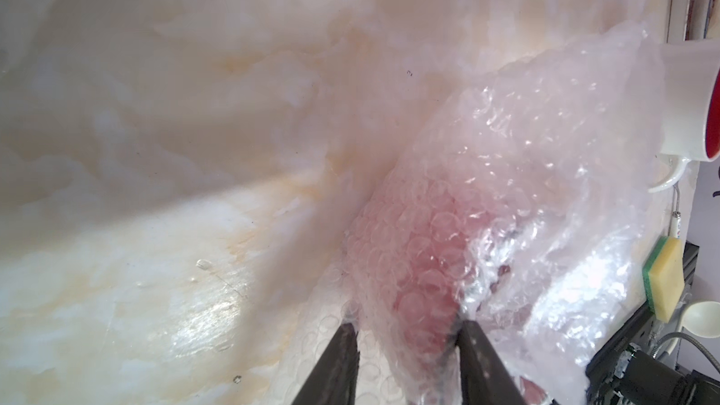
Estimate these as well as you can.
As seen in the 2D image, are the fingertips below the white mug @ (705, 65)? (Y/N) Y
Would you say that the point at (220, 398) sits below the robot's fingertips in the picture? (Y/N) Y
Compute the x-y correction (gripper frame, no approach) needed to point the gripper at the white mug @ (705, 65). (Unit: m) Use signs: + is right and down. 0.207, -0.057
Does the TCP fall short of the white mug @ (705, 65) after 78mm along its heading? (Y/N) Y
